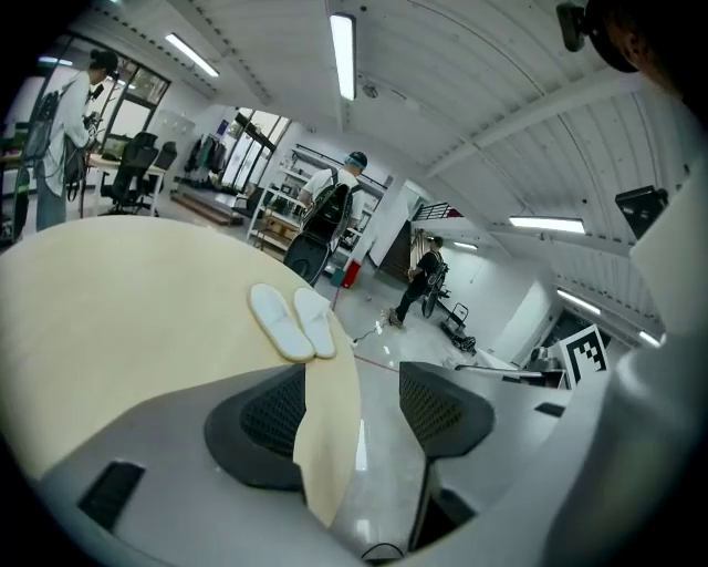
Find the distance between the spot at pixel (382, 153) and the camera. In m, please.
2.880
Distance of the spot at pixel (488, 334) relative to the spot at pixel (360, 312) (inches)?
138.1
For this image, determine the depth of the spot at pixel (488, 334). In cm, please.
345.9
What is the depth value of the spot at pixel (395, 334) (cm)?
242.5
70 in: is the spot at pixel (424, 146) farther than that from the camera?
yes
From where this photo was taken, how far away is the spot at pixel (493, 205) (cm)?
259.4
